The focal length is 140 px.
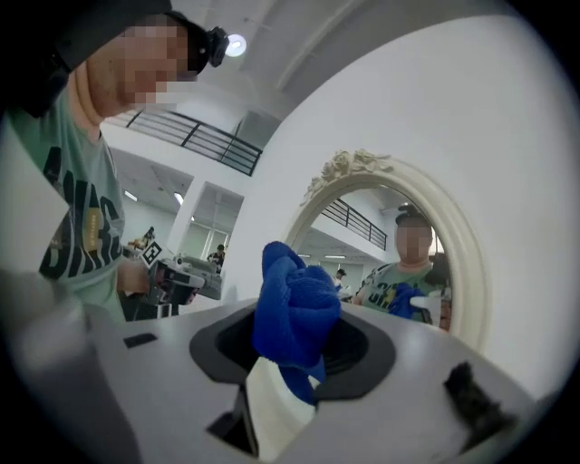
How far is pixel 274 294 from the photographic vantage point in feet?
0.25

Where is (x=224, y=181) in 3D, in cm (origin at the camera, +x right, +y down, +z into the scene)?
(-128.6, -96.1, 238.1)

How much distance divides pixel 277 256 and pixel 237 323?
2.23 inches

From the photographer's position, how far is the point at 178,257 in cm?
31.3

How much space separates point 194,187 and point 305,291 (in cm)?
276.4

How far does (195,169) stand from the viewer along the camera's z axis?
210.1 cm

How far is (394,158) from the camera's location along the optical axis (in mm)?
207

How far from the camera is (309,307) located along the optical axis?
77 millimetres

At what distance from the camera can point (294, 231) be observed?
472mm

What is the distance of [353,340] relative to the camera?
0.199ft

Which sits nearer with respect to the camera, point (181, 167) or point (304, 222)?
point (304, 222)

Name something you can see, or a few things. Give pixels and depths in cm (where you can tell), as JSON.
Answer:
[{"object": "cloth", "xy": [292, 313], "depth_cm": 7.3}, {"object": "mirror", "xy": [400, 273]}]

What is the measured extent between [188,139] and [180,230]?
192.5 centimetres

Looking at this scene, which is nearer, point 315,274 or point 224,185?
point 315,274

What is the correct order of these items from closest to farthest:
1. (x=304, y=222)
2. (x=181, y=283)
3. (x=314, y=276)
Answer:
(x=314, y=276), (x=181, y=283), (x=304, y=222)

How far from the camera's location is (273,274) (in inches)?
3.58

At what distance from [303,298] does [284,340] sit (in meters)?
0.03

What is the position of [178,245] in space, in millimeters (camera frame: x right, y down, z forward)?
(-1803, 212, 1829)
